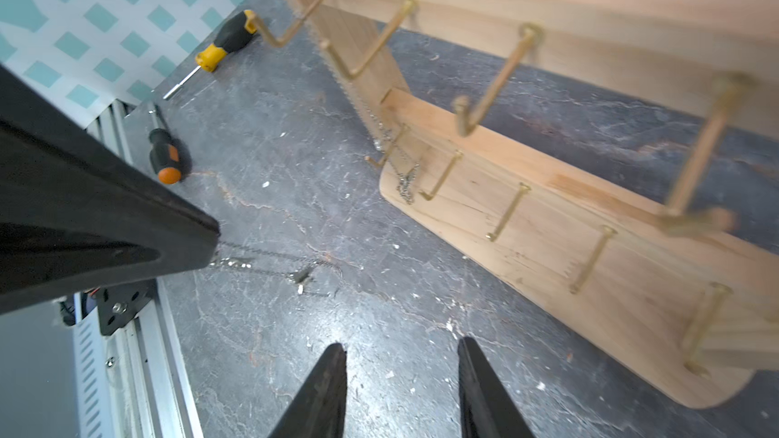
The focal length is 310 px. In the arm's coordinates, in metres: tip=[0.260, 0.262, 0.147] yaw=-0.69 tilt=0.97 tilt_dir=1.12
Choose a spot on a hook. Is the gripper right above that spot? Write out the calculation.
Hook: pixel (535, 34)
Where the gripper would land: (466, 365)
Offset right in the image ≈ 0.050 m
Offset up in the image ≈ 0.070 m
Image right, in the arm's axes = (cos(yaw), sin(yaw)) = (cos(-0.69), sin(-0.69)) = (0.771, -0.637)
Image up, in the arm's axes = (-sin(yaw), cos(yaw)) = (0.637, 0.771)
Move = offset right × image right + offset up × image up = 0.050 × (0.771, -0.637) + 0.070 × (0.637, 0.771) = (0.083, 0.022) m
New position = tip + move = (0.260, 0.262) + (0.083, 0.022) = (0.343, 0.284) m
Distance to move = √(0.083² + 0.022²) = 0.086 m
Lined up (within 0.02 m)? 0.086 ≥ 0.02, so no
